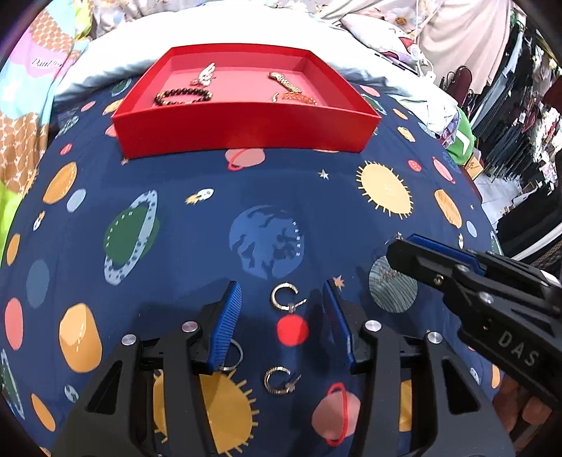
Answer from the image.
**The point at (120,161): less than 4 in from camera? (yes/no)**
no

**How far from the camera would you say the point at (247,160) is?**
around 18 cm

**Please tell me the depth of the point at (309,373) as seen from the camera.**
around 11 cm

